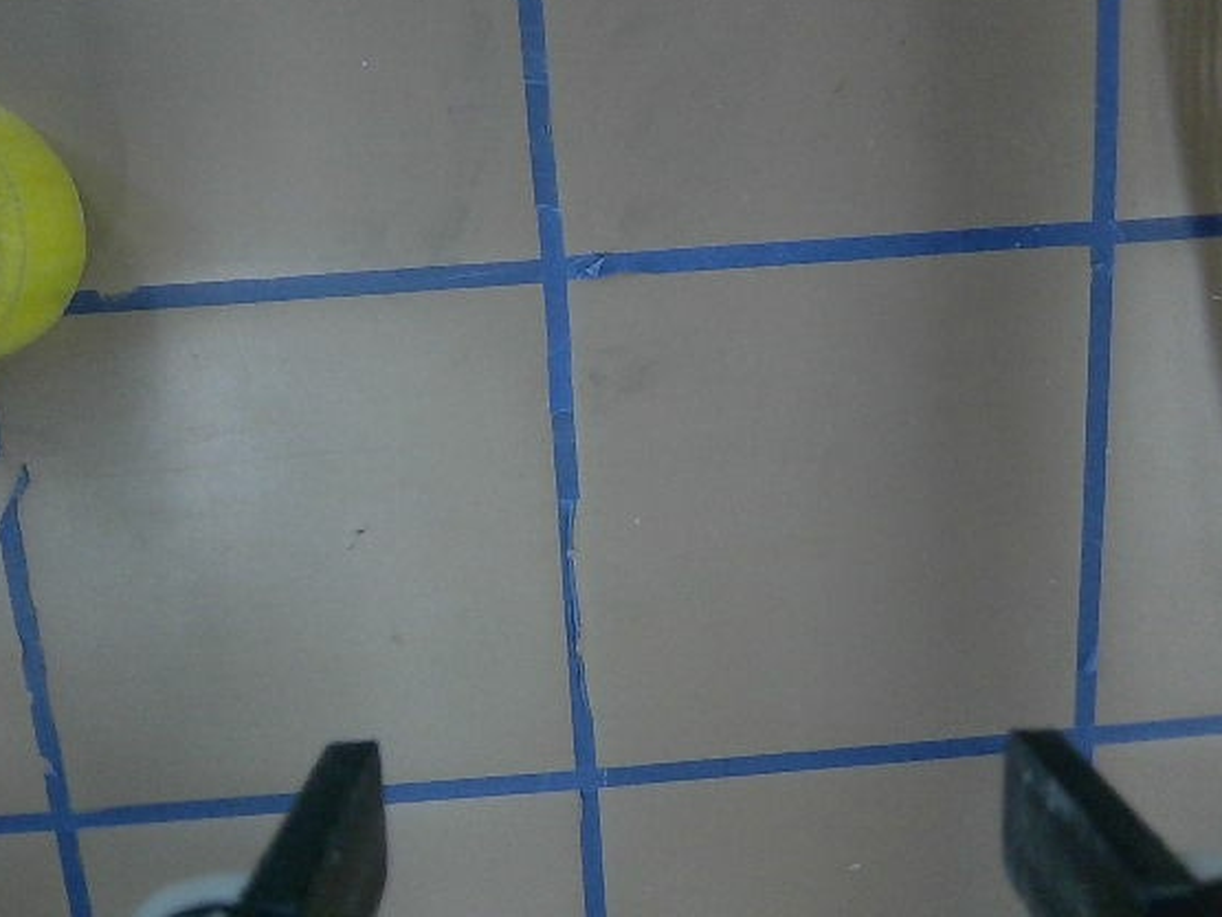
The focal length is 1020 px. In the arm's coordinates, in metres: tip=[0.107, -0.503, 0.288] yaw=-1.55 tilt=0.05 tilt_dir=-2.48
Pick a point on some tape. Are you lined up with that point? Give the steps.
Tape: at (7, 236)
Spot straight below the gripper: (619, 433)
Offset right in the picture ≈ -0.225 m
Offset up in the picture ≈ 0.090 m
Picture right, in the arm's axes = (cos(yaw), sin(yaw)) = (cos(-1.55), sin(-1.55)) = (0.021, -1.000)
Picture up, in the arm's axes = (-sin(yaw), cos(yaw)) = (1.000, 0.021)
Move = offset right * picture right + offset up * picture up = -0.225 * (0.021, -1.000) + 0.090 * (1.000, 0.021) = (0.085, 0.227) m
New position = tip + move = (0.107, -0.503) + (0.085, 0.227) = (0.192, -0.276) m
Length of the move = sqrt(0.085^2 + 0.227^2) = 0.242 m
Lined up (within 0.02 m)? 0.242 >= 0.02, so no
